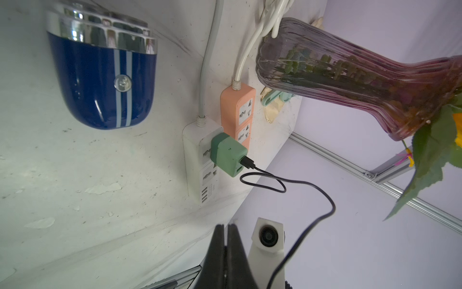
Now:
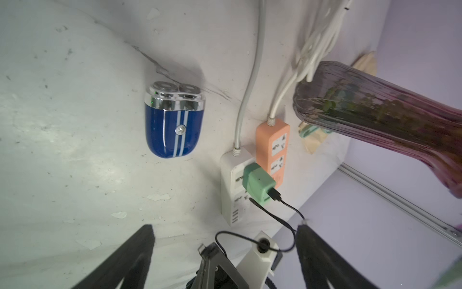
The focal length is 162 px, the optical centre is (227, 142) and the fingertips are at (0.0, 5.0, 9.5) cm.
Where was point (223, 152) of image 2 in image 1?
[185, 123]
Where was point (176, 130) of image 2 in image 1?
[116, 84]
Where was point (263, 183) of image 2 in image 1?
[235, 152]
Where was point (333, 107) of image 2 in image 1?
[295, 68]
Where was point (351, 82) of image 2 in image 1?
[311, 39]
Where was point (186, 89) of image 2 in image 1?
[124, 17]
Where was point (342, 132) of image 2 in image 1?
[302, 93]
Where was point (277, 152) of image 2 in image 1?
[244, 120]
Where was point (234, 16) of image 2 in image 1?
out of view
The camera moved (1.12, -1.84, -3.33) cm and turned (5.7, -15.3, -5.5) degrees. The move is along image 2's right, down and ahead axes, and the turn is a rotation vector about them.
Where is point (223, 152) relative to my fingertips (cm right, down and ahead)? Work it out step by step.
In image 1: (185, 123)
Lens distortion: small, but non-square pixels can throw off triangulation
Depth ~ 25.6 cm
Right of the camera ~ -0.7 cm
Down from the camera ~ 1.4 cm
Offset = (right, down, depth) - fingertips = (-0.7, 1.4, 25.6) - (0.0, 5.0, 9.5) = (-0.7, -3.6, 16.1) cm
If I closed now, would that point be between the fingertips? no
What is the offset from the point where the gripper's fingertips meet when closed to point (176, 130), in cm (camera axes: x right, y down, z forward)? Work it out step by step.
In image 1: (116, 84)
Lens distortion: small
Corrected for the turn = (116, 84) rotated by (-5.7, 15.3, 5.5) degrees = (177, 101)
Disparity in y = 101 - 130 = -29 px
Pixels from centre = 101 - 142 = -41 px
Depth = (focal length * move down - pixels from centre * move ahead) / disparity = (162 * (-1.84) - (-41) * (-3.33)) / (-29) = (-298.08 - 136.53) / (-29) = -434.61 / (-29) = 15.0 cm
Right of the camera = (x - centre x) * depth / focal length = (176 - 227) * 15.0 / 162 = -4.7 cm
Down from the camera = (y - centre y) * depth / focal length = (130 - 142) * 15.0 / 162 = -1.1 cm
Offset = (right, down, depth) - fingertips = (-4.7, -1.1, 15.0) - (0.0, 5.0, 9.5) = (-4.7, -6.1, 5.5) cm
If I closed now, would that point be between the fingertips? no
